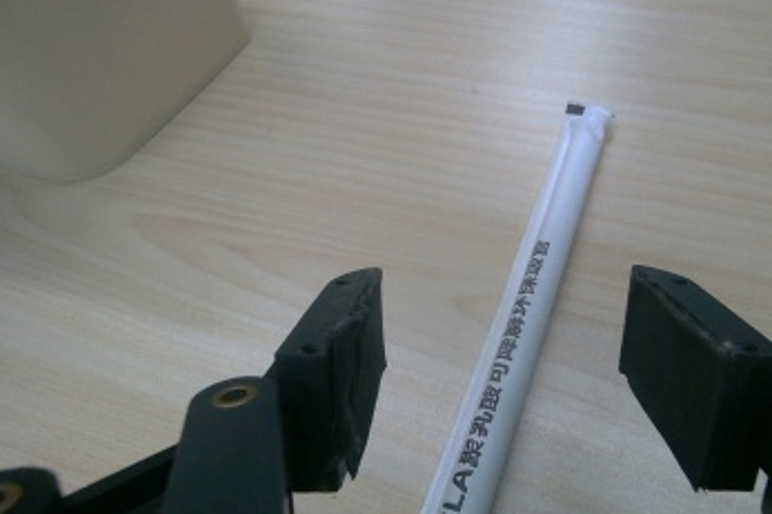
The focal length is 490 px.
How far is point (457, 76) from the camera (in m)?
0.249
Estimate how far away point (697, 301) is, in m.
0.083
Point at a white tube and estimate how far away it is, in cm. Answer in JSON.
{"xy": [461, 492], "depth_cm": 12.8}
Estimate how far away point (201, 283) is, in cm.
18.6
